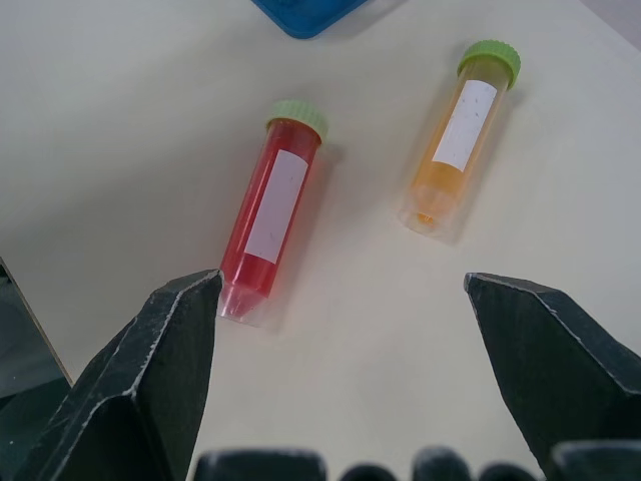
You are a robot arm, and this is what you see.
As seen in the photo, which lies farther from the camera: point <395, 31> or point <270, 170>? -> Point <395, 31> sits farther back.
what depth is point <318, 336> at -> Close to 205 mm.
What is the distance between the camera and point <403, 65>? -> 260 mm.
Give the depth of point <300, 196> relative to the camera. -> I'd say 217 mm.
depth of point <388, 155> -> Depth: 240 mm.
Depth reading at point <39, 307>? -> 203 mm.
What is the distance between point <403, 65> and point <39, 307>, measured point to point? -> I get 258 mm.
